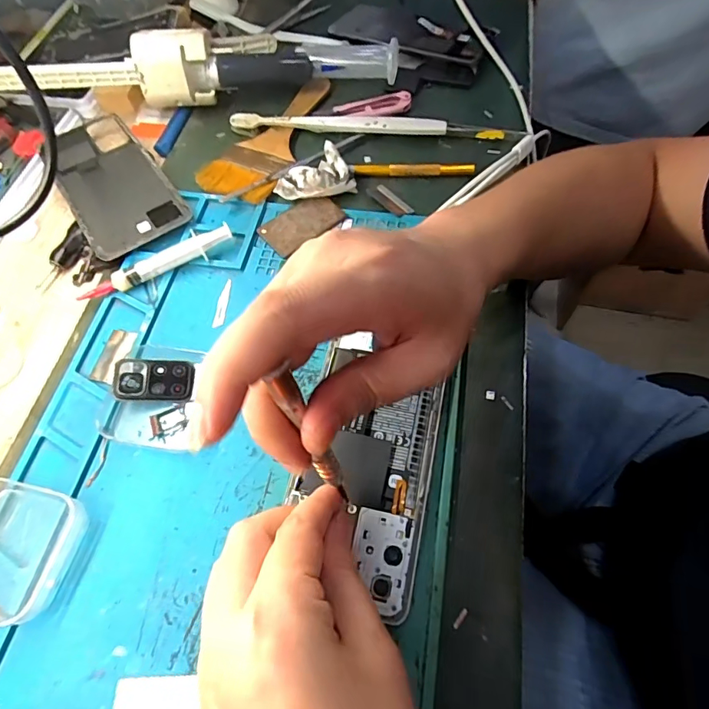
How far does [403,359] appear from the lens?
179mm

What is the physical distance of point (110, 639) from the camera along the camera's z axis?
23.0cm

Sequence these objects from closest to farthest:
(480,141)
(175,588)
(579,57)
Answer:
1. (175,588)
2. (480,141)
3. (579,57)

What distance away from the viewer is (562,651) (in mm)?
400

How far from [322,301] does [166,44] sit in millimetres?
372

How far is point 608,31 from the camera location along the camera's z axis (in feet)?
1.859

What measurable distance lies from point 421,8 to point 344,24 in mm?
97

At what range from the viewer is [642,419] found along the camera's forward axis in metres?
0.504

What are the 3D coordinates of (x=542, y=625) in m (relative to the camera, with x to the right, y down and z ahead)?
(0.169, 0.244, 0.416)

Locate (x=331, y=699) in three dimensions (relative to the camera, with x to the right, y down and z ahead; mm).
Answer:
(-7, 104, 139)

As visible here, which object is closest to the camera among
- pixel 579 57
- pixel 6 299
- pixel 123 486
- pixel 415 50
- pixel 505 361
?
pixel 123 486

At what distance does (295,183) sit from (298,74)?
0.424 ft

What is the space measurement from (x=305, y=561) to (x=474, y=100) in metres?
0.414

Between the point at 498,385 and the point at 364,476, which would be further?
the point at 498,385

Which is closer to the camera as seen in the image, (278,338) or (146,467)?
(278,338)

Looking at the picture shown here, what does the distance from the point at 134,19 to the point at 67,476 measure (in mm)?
473

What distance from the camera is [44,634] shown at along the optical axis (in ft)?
0.766

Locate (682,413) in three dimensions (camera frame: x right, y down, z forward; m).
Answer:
(0.361, 0.066, 0.510)

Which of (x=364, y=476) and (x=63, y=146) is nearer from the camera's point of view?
(x=364, y=476)

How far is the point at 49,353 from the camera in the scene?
314 mm

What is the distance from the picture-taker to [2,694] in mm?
221

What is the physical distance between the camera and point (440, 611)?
0.229 metres

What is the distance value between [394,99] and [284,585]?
0.401 m
